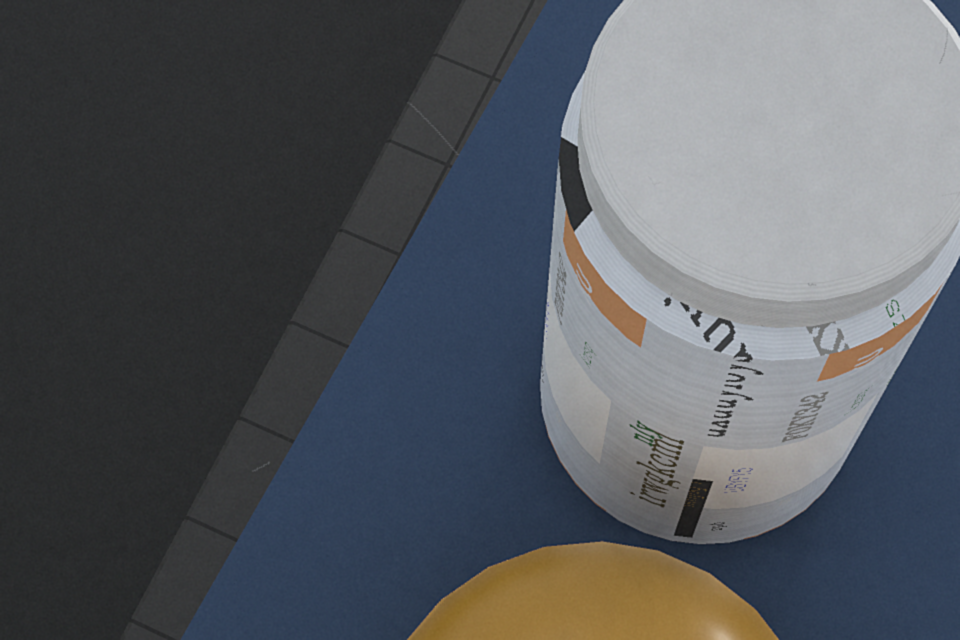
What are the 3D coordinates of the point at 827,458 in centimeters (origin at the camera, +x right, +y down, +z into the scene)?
(6.6, 2.6, 38.2)

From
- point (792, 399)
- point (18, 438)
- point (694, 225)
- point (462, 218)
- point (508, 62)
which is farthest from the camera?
point (18, 438)

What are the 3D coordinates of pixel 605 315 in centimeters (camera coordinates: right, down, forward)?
(2.1, -0.1, 33.0)

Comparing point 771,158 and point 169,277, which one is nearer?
point 771,158

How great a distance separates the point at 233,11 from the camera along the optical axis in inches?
61.51

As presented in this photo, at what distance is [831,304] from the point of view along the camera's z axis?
30.1 centimetres

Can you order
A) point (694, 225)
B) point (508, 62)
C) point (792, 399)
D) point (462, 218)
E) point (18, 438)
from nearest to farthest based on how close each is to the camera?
point (694, 225), point (792, 399), point (462, 218), point (508, 62), point (18, 438)

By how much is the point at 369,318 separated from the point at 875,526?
0.12 metres

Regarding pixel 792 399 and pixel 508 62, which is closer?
pixel 792 399

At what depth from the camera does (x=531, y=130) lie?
458 millimetres

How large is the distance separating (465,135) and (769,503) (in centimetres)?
45.7

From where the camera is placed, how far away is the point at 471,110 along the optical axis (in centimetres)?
83.7

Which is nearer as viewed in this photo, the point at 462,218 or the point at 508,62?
the point at 462,218

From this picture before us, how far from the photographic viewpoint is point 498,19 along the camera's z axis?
2.797 ft

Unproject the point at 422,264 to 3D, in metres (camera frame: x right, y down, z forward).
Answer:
(-0.013, -0.012, 0.446)

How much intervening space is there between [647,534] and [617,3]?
0.13m

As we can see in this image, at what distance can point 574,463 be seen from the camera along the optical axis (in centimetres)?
41.2

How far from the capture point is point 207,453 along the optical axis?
143.3 cm

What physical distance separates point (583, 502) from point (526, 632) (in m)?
0.09

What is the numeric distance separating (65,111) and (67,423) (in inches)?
9.84

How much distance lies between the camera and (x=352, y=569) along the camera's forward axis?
42.1 cm

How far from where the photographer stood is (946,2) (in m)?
0.47

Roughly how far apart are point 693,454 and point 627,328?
0.05m
